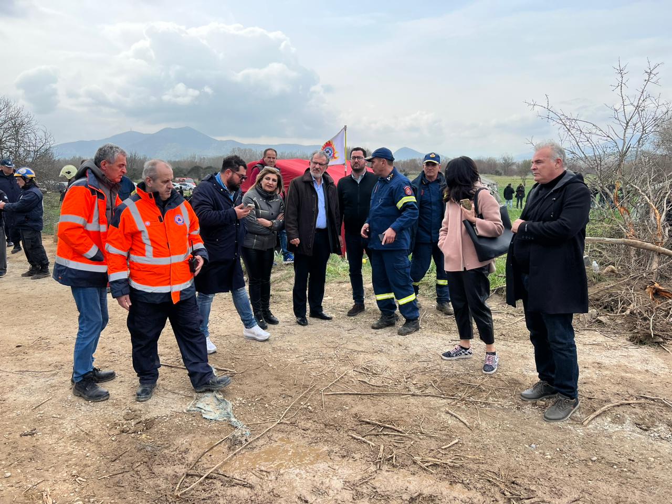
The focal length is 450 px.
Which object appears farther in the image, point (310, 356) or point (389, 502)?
point (310, 356)

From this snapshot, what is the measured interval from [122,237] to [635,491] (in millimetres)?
3800

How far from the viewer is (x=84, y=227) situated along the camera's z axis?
3.49 metres

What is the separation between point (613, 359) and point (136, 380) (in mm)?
4695

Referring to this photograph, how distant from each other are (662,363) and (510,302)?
6.93 feet

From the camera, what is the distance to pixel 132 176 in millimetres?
32438

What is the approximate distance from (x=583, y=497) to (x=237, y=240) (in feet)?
11.8

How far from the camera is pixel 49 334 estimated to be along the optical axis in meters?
5.40

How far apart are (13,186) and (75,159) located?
209ft

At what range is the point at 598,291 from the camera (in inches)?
235

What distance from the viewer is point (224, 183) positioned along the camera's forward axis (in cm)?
468

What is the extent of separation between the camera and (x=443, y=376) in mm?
4203

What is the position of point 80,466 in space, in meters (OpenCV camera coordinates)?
(-1.65, 1.39, 2.87)

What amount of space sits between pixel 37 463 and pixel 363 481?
2119 mm

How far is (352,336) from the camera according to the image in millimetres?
5336

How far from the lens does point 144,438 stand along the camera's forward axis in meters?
3.20

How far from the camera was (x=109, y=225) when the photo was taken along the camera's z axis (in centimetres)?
342

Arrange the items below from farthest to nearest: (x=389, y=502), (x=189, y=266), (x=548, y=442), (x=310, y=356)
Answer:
(x=310, y=356)
(x=189, y=266)
(x=548, y=442)
(x=389, y=502)

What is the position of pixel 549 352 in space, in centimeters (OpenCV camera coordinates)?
(177, 83, 369)

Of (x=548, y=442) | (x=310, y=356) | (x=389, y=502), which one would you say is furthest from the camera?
(x=310, y=356)

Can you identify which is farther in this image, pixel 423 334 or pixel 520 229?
pixel 423 334

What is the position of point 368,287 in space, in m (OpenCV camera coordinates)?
(0.54, 0.59, 7.38)
